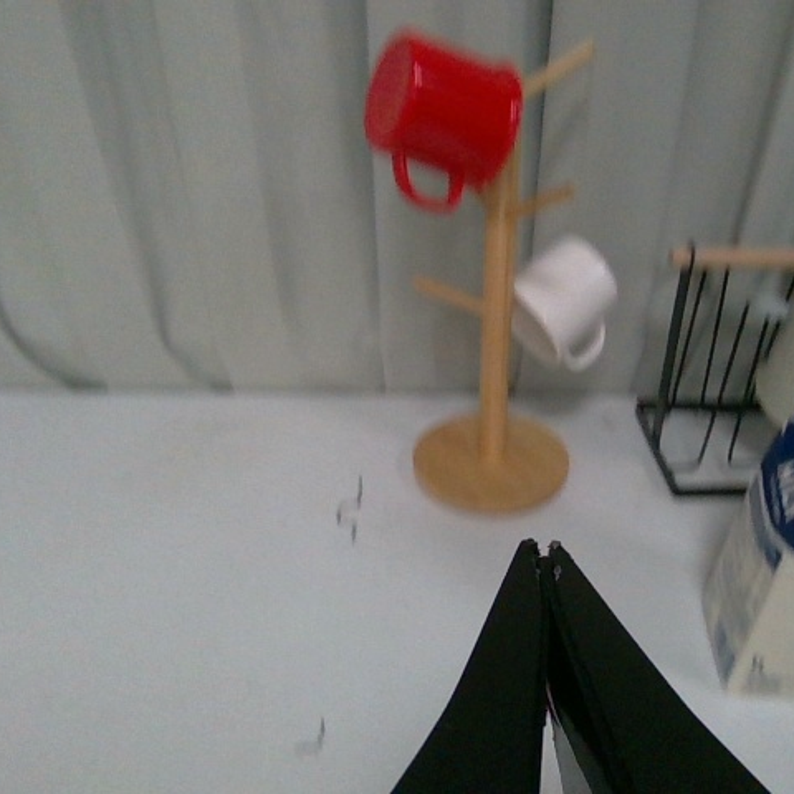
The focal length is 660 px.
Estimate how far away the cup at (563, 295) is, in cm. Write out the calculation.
Physical size: about 9.5 cm
Edges: (546, 363), (578, 238)
Size in the image = sqrt((578 - 546)^2 + (363 - 238)^2) = 129 px
Depth = focal length * physical size / size in the image = 660 * 9.5 / 129 = 48.6 cm
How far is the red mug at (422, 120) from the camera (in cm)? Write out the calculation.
Physical size: about 8.5 cm
Edges: (368, 102), (511, 151)
Size in the image = sqrt((511 - 368)^2 + (151 - 102)^2) = 151 px
Depth = focal length * physical size / size in the image = 660 * 8.5 / 151 = 37.2 cm
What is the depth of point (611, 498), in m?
0.51
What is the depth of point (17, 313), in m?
0.57
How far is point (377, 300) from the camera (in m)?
0.56
